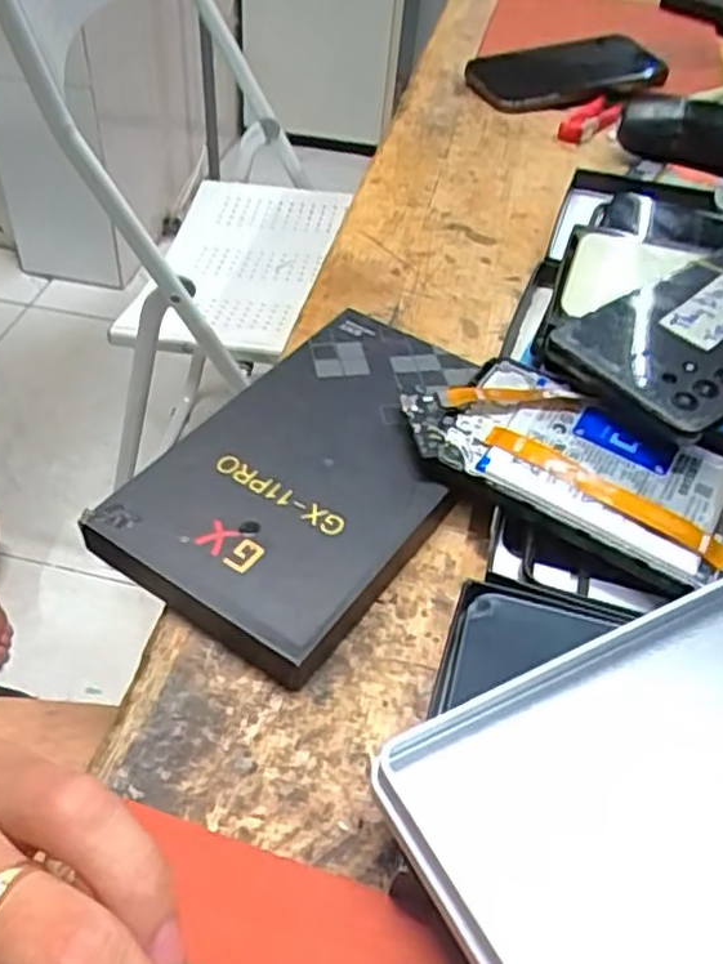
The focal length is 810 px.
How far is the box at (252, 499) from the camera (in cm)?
31.5
